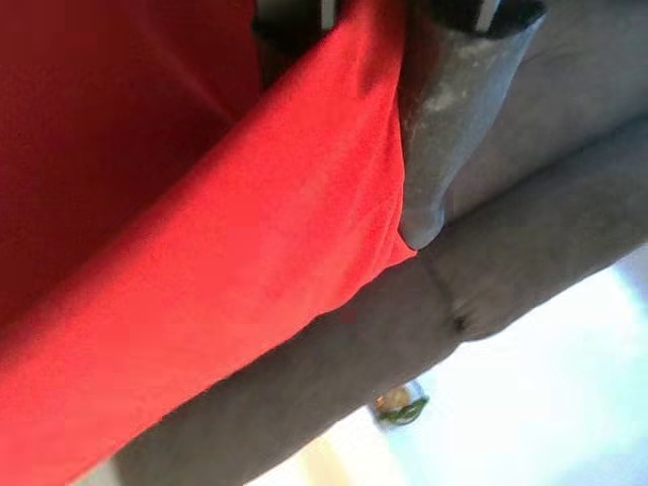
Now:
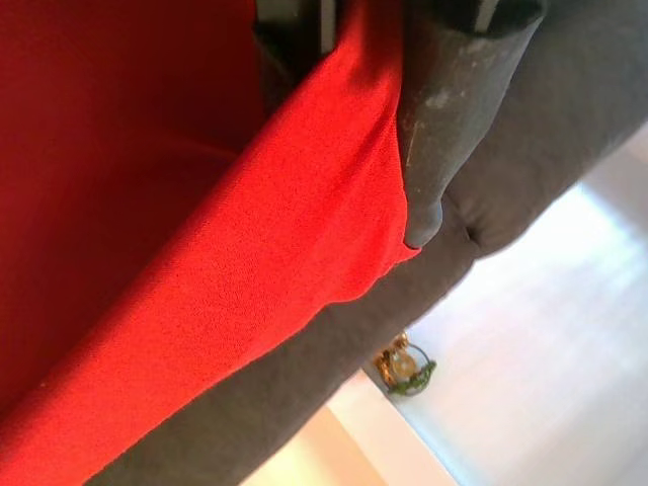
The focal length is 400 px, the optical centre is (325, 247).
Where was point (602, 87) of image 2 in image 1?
[579, 234]
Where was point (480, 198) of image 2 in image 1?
[467, 304]
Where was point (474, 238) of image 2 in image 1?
[458, 331]
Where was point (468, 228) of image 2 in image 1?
[456, 321]
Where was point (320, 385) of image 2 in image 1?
[319, 426]
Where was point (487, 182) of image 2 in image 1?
[475, 293]
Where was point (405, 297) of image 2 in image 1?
[395, 370]
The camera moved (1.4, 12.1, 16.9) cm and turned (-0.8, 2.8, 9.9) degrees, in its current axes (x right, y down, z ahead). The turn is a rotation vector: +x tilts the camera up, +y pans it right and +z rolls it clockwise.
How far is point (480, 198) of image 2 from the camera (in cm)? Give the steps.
In image 1: (467, 304)
Lens distortion: small
Corrected for the turn = (467, 304) rotated by (0.8, -2.8, -9.9) degrees = (452, 274)
Shift in y = 274 - 198 = 76 px
Pixels from centre = 274 - 247 = 27 px
Depth = (focal length * move down - pixels from centre * move ahead) / shift = (400 * 12.1 - 27 * 16.9) / 76 = (4840 - 456.3) / 76 = 4383.7 / 76 = 57.7 cm
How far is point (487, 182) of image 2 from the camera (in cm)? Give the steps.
In image 1: (475, 293)
Lens distortion: small
Corrected for the turn = (475, 293) rotated by (0.8, -2.8, -9.9) degrees = (458, 262)
Shift in y = 262 - 182 = 80 px
Pixels from centre = 262 - 247 = 15 px
Depth = (focal length * move down - pixels from centre * move ahead) / shift = (400 * 12.1 - 15 * 16.9) / 80 = (4840 - 253.5) / 80 = 4586.5 / 80 = 57.3 cm
